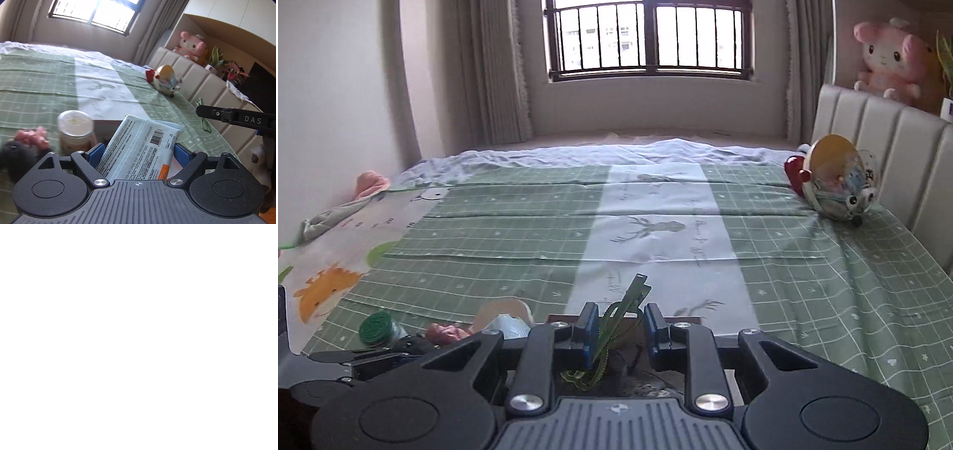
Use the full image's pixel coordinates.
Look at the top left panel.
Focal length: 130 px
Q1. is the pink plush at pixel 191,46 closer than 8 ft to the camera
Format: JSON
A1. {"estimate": true}

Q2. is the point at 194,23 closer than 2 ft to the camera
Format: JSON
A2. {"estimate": false}

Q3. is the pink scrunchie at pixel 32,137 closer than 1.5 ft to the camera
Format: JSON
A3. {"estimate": true}

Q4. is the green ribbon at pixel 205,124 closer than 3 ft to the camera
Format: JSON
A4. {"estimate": true}

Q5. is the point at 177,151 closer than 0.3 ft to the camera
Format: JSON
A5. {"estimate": false}

